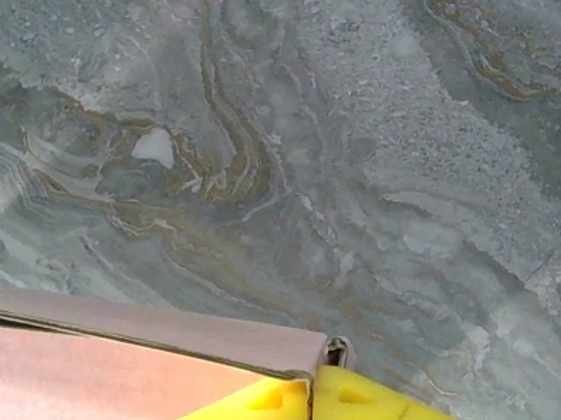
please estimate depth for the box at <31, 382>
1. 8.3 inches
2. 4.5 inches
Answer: 2
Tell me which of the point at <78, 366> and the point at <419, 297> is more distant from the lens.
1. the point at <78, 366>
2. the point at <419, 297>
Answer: 2
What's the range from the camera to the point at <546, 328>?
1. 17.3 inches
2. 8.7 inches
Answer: 2
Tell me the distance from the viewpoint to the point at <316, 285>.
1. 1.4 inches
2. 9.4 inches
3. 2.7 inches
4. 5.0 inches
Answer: 2
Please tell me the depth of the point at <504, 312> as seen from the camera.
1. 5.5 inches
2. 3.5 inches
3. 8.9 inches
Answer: 3
